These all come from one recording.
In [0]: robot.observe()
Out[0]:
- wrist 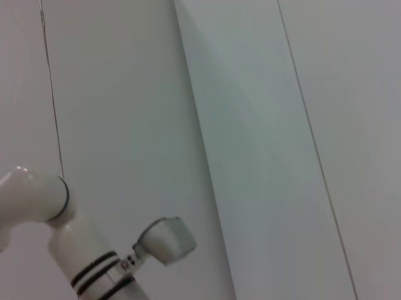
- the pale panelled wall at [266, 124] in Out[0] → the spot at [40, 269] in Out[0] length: 0.568 meters
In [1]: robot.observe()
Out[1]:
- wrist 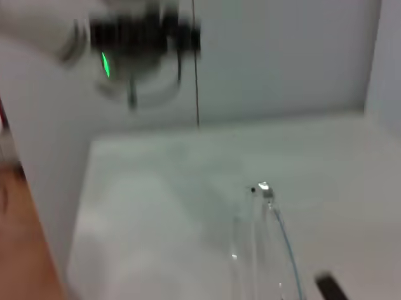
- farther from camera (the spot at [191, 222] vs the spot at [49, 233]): The spot at [49, 233]
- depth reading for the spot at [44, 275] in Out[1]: 1.238 meters
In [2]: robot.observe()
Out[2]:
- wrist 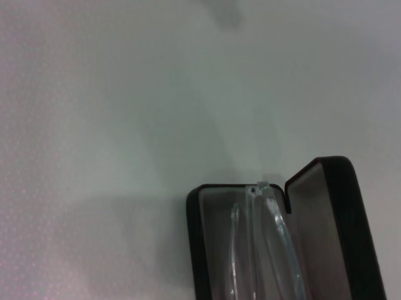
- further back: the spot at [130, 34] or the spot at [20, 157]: The spot at [130, 34]
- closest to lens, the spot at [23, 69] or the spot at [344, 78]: The spot at [23, 69]
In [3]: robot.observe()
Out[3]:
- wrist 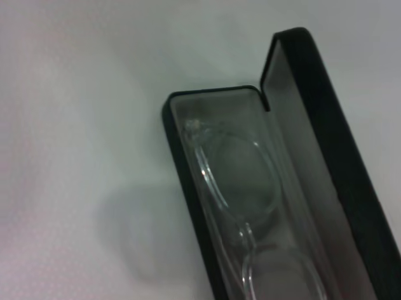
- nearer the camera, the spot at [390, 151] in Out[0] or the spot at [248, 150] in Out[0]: The spot at [390, 151] in Out[0]
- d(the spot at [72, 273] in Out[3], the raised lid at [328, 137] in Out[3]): 0.136 meters
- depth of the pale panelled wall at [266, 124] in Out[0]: 0.766 meters
